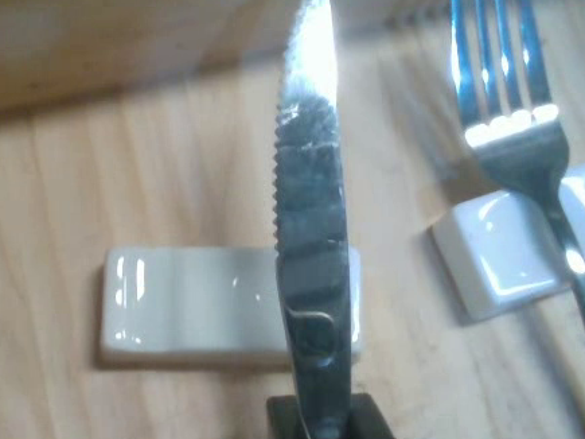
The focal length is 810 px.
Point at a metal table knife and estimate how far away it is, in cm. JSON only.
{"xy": [309, 194], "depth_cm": 16.3}
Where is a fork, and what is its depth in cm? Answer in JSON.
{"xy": [517, 139], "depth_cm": 24.0}
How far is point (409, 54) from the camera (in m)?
0.270
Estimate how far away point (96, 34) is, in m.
0.239
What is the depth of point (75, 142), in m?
0.267
